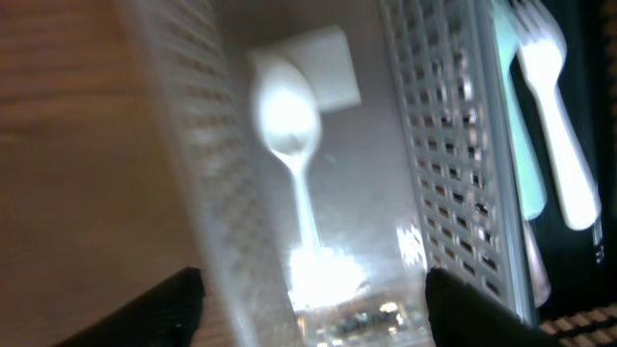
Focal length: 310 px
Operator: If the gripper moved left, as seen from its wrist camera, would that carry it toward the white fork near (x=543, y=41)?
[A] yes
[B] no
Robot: B
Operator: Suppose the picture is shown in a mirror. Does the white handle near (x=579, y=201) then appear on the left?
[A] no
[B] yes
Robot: B
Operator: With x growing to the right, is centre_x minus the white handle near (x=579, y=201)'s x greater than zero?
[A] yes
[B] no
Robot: B
